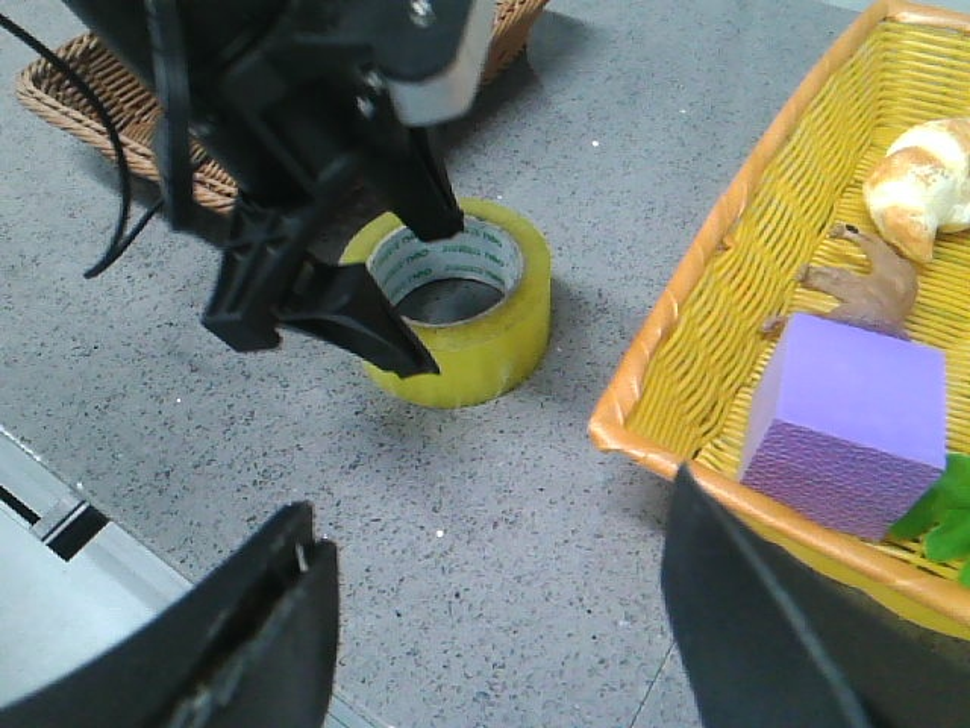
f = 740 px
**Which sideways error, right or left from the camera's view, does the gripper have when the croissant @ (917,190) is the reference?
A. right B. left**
B

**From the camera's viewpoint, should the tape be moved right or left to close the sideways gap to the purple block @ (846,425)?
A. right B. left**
A

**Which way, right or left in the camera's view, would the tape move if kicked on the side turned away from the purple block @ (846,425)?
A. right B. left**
A

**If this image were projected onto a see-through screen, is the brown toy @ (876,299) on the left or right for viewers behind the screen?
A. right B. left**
B

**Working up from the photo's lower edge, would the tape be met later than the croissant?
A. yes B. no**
B

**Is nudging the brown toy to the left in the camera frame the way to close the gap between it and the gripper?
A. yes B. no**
A

